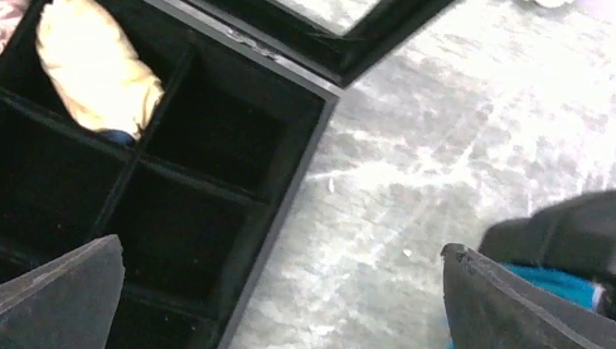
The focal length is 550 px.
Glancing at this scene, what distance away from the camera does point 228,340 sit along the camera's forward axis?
292 millimetres

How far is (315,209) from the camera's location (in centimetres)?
39.3

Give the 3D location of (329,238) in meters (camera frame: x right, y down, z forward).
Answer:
(0.015, 0.046, 0.394)

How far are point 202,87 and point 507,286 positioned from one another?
0.292 m

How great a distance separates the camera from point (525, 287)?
0.344 ft

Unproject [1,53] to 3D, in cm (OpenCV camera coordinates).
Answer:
(-16.5, -6.5, 29.1)

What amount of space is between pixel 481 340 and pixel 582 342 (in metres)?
0.038

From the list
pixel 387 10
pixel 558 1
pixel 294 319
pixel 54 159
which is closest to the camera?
pixel 387 10

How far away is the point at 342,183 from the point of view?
1.312 ft

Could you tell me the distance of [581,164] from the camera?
464 mm

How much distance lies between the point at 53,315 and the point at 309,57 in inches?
9.20

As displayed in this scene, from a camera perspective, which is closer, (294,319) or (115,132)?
(115,132)

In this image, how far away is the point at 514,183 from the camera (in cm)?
44.3

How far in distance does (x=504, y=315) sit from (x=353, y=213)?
298mm

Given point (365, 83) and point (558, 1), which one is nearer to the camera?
point (365, 83)

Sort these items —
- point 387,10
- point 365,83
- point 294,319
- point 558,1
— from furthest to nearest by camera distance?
point 558,1 > point 365,83 > point 294,319 > point 387,10

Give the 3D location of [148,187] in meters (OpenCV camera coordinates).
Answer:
(-0.105, 0.008, 0.355)

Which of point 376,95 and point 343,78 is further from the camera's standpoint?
point 376,95

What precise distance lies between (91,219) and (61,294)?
248 millimetres

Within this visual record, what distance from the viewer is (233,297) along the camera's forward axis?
0.300 metres

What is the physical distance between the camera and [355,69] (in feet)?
0.979

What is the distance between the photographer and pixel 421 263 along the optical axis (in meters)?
0.413

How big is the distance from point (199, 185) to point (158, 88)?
0.065 meters
